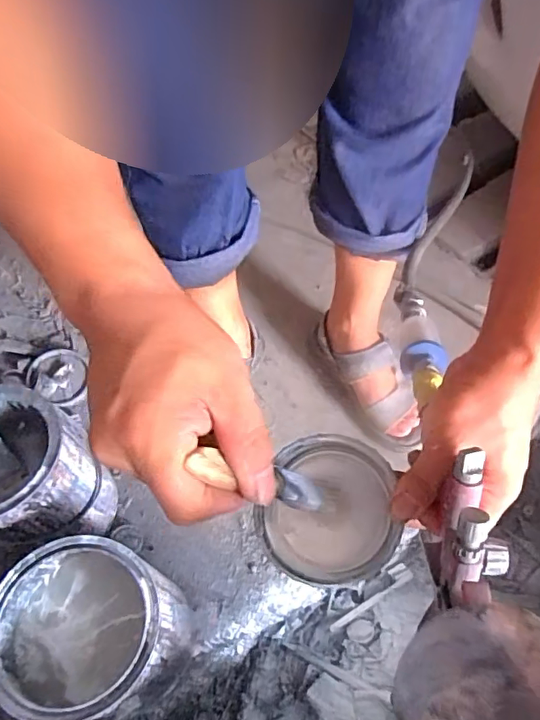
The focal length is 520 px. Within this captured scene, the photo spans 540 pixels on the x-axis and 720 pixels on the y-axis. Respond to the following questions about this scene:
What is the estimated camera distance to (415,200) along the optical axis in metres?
0.623

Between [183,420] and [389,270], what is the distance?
554 mm

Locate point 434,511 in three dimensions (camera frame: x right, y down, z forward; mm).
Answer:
(102, 95, 308)

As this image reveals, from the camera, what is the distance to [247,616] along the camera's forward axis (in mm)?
640

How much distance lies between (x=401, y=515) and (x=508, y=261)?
161mm

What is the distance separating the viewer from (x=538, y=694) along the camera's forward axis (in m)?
0.149

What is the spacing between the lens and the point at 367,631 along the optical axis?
2.645 ft

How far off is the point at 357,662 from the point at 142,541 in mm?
410

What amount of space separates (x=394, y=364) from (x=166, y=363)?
58.4 centimetres

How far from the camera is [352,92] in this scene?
0.536 metres

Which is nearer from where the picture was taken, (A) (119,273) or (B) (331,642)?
(A) (119,273)

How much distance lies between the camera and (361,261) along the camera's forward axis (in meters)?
0.695

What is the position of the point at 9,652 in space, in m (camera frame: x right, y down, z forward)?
(-0.266, 0.300, 0.503)

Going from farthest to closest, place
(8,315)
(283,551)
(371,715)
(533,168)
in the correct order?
1. (8,315)
2. (371,715)
3. (283,551)
4. (533,168)

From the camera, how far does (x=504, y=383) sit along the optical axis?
292mm

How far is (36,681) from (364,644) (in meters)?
0.518

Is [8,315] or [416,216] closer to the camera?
[416,216]

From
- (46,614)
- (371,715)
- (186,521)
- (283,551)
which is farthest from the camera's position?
(371,715)

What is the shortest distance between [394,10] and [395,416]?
0.460 m

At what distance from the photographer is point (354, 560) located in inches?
12.89

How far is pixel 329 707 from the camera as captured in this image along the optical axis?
2.415 feet

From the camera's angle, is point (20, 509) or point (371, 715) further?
point (371, 715)

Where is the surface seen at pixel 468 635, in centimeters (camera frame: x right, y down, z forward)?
(8.2, 11.4, 19.8)
